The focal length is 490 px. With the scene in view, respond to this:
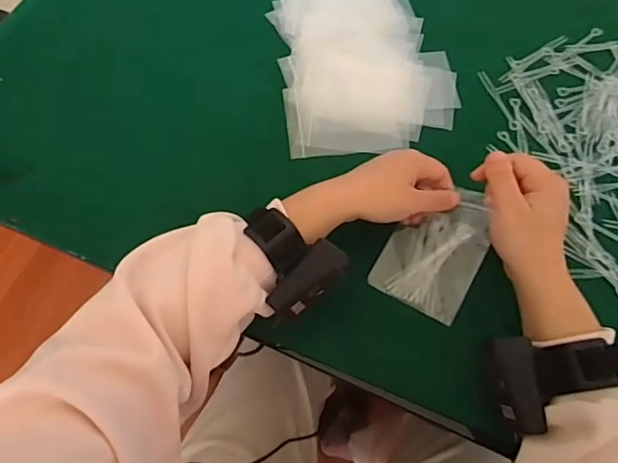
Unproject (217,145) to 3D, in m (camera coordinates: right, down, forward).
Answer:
(-0.103, -0.094, 0.524)

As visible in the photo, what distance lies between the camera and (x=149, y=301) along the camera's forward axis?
377 millimetres

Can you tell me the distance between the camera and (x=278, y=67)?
0.552m

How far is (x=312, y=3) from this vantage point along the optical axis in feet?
1.963

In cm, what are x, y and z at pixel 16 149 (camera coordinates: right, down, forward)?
(-33.0, -9.3, 50.6)

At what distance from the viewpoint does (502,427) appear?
40.2 centimetres

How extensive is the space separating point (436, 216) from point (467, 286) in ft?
0.232

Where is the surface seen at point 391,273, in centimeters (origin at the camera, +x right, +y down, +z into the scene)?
(7.2, 3.8, 47.0)

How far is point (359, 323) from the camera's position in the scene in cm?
52.4

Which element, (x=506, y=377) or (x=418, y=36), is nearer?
(x=506, y=377)

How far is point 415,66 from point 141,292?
1.318ft

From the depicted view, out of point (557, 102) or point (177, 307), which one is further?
point (557, 102)

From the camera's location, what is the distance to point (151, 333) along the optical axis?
349mm

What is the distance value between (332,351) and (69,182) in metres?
0.356

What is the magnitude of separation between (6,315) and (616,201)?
1356 mm

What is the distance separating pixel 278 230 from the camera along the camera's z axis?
0.405m

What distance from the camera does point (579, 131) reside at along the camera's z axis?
571 millimetres

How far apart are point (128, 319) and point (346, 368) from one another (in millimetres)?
256

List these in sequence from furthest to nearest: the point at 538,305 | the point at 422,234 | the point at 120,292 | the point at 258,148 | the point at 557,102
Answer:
the point at 557,102 > the point at 258,148 > the point at 422,234 > the point at 538,305 > the point at 120,292

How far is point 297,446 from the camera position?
617 millimetres

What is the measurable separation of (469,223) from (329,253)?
148mm

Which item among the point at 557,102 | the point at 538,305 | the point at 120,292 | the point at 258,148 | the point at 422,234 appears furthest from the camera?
the point at 557,102

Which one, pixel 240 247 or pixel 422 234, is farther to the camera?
pixel 422 234
